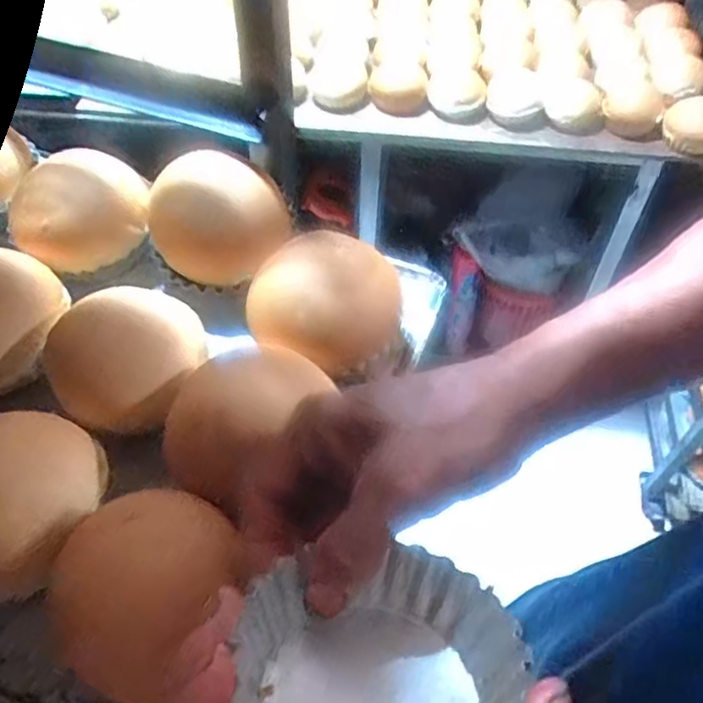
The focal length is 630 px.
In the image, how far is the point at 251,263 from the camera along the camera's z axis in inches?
16.01

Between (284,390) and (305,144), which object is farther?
(305,144)

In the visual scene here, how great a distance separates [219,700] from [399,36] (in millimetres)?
1104

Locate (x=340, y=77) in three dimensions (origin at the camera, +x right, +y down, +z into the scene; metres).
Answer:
(-0.019, -0.459, 1.055)

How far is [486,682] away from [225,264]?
0.933 ft

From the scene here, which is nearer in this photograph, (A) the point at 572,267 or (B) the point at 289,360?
(B) the point at 289,360

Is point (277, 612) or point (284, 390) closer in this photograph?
point (277, 612)

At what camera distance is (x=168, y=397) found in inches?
13.94

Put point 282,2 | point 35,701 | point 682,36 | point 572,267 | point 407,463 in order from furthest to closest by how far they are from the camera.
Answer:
point 572,267 → point 682,36 → point 282,2 → point 35,701 → point 407,463

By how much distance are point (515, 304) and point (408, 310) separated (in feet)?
3.63

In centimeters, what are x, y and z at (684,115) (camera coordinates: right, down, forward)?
(52.3, -37.0, 98.0)

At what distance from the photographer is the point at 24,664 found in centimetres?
30.3

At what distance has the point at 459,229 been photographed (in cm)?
128.1

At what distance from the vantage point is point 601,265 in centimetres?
134.8

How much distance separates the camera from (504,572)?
150.8 cm

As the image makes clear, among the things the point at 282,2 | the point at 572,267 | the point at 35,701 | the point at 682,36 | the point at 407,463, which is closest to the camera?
the point at 407,463

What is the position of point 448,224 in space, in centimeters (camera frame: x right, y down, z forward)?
(20.7, -27.1, 134.1)

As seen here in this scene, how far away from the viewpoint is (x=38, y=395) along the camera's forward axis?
387 mm

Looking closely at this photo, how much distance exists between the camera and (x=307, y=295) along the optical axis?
1.173 feet

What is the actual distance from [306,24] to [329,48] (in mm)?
67

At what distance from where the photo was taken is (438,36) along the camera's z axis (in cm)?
106.0

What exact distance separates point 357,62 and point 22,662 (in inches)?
38.86

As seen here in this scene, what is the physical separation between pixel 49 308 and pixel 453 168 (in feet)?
2.96
